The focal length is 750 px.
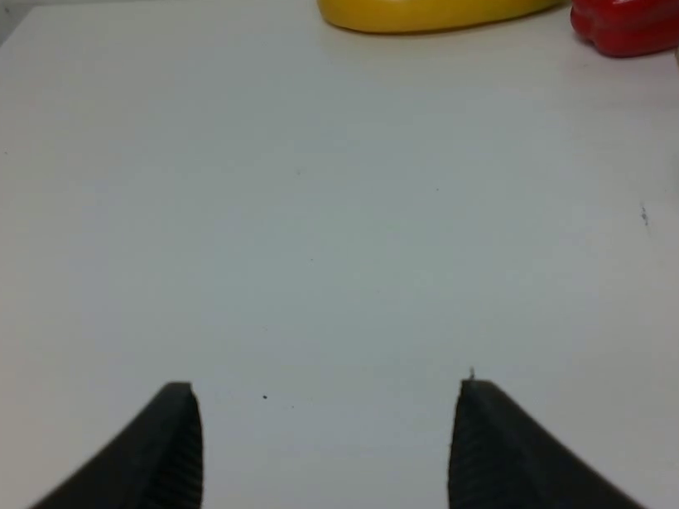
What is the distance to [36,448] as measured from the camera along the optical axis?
0.890ft

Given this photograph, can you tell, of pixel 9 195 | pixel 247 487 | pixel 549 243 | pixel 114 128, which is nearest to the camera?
pixel 247 487

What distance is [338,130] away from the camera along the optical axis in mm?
413

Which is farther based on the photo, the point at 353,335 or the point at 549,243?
the point at 549,243

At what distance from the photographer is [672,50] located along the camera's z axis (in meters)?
0.45

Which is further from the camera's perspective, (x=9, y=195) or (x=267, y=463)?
(x=9, y=195)

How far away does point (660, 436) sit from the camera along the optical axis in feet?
0.86

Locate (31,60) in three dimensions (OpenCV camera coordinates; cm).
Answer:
(-20.9, -13.2, 50.0)

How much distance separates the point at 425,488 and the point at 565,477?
0.17 m

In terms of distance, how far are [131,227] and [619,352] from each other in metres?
0.23

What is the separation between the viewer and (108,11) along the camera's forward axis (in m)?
0.55

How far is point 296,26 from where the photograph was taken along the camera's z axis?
511 millimetres

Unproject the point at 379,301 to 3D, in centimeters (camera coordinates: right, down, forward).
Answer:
(1.7, 2.0, 31.5)

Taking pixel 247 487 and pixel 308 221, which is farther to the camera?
pixel 308 221

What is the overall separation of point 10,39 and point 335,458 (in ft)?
1.36

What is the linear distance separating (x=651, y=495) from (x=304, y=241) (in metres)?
0.17

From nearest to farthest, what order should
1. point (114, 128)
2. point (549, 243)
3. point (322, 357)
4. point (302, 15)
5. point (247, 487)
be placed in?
point (247, 487), point (322, 357), point (549, 243), point (114, 128), point (302, 15)

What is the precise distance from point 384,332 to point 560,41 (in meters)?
0.26

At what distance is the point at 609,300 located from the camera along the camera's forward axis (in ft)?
1.01

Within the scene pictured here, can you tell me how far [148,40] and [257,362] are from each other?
0.992 ft

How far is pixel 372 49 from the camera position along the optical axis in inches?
18.88

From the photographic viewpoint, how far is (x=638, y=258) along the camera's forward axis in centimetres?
32.6

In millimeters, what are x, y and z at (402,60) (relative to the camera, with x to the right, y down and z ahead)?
(39, -121, 466)
